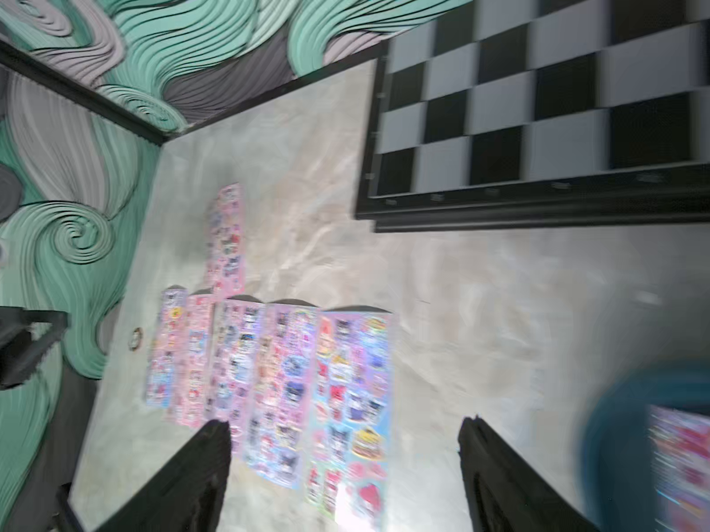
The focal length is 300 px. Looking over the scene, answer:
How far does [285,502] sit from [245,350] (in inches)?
6.09

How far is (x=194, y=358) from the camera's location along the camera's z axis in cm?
41.8

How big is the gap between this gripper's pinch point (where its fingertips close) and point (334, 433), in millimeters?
211

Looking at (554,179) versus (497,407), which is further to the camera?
(497,407)

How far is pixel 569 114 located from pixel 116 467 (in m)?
0.74

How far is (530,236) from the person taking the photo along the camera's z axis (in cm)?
23.3

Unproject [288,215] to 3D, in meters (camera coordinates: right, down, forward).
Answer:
(-0.084, -0.060, 0.370)

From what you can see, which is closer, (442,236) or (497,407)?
(497,407)

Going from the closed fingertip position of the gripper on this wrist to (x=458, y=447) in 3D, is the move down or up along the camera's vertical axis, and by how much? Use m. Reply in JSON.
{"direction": "down", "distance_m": 0.077}

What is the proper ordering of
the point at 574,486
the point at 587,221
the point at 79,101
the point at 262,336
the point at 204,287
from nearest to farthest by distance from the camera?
the point at 574,486 → the point at 587,221 → the point at 262,336 → the point at 204,287 → the point at 79,101

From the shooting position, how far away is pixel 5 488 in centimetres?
52.5

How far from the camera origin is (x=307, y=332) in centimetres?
32.0

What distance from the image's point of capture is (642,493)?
175 millimetres

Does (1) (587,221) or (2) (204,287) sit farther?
(2) (204,287)

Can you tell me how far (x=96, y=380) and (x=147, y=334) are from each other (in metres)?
0.27

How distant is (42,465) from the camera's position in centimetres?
56.5

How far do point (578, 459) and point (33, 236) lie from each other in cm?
85.8

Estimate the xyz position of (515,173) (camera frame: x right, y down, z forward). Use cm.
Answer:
(10.7, -5.8, 20.8)

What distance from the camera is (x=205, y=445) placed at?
8.8 centimetres

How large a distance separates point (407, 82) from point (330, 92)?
142 mm

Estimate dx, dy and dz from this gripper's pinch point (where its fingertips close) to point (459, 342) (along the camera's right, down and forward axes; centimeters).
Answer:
(8.7, 0.7, 14.8)

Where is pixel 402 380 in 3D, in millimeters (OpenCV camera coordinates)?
(40, 92, 261)

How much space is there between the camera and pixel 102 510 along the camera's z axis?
1.609 feet

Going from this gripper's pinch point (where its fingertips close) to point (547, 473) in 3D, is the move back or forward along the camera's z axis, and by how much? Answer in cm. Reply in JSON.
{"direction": "forward", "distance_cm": 10.4}

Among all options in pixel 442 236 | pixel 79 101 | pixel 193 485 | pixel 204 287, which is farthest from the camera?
pixel 79 101

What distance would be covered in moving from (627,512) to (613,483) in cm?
1.3

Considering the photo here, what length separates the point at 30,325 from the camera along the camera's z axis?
252mm
